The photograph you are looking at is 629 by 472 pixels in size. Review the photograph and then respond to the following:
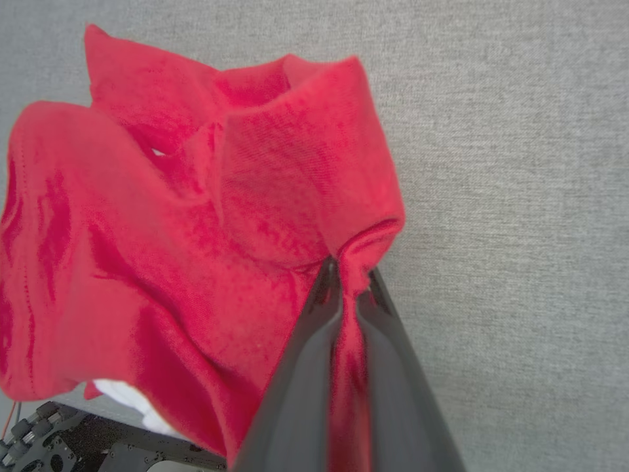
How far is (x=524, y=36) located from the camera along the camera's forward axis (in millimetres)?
133

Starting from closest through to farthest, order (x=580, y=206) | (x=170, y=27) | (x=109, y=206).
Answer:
1. (x=580, y=206)
2. (x=109, y=206)
3. (x=170, y=27)

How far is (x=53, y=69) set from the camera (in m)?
0.21

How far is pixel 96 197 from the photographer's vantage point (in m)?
0.15

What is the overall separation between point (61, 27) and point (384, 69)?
0.22m

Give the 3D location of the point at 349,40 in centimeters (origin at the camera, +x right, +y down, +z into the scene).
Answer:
(1.7, -9.5, 15.5)

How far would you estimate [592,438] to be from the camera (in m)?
0.12

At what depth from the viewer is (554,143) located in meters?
0.13

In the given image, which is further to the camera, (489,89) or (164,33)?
(164,33)

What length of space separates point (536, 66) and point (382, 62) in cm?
6.7

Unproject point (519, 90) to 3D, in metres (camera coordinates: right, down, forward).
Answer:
(0.089, -0.063, 0.132)

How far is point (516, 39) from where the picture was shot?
13.4 centimetres

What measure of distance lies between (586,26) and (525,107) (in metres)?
0.04

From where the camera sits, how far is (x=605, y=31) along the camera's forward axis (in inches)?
4.88

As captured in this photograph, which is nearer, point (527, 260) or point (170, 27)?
point (527, 260)

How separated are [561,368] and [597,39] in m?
0.14

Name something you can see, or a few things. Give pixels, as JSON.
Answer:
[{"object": "garment", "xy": [179, 217]}]

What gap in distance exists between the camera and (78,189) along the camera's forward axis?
149 mm
